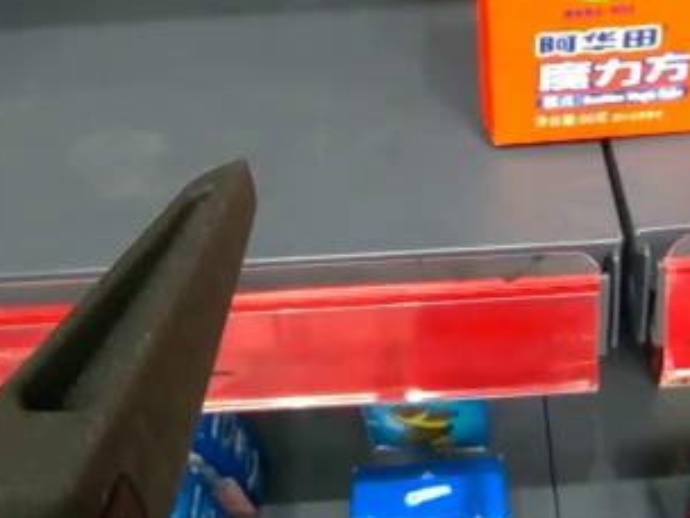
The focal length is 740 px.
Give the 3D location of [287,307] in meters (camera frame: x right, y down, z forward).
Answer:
(-0.016, 0.014, 0.231)

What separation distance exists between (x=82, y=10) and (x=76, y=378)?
0.303 m

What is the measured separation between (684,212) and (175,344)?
0.570 feet

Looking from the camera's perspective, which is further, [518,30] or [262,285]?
[262,285]

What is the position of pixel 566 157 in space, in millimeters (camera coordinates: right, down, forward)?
(74, -34, 240)

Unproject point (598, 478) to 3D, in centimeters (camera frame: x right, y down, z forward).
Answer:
(20.4, 17.8, 58.3)

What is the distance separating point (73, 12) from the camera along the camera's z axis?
35.1cm

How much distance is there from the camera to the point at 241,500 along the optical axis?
600mm

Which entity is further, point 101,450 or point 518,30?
point 518,30

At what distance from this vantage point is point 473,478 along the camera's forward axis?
0.478 m

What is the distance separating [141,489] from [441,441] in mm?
527

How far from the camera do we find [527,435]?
61.7 cm

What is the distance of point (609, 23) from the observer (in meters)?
0.205

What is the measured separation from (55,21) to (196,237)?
0.283 m

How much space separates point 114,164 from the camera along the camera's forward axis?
0.280m

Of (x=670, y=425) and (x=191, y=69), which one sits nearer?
(x=191, y=69)

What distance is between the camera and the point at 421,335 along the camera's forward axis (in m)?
0.229

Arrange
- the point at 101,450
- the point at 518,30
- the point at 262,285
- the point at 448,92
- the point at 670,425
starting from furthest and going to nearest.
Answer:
the point at 670,425, the point at 448,92, the point at 262,285, the point at 518,30, the point at 101,450

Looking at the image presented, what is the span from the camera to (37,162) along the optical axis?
288 millimetres

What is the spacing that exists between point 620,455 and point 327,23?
445 mm

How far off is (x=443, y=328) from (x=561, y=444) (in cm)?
42.8

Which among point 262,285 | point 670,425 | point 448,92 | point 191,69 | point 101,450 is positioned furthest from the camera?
point 670,425

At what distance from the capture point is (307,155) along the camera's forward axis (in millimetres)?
265
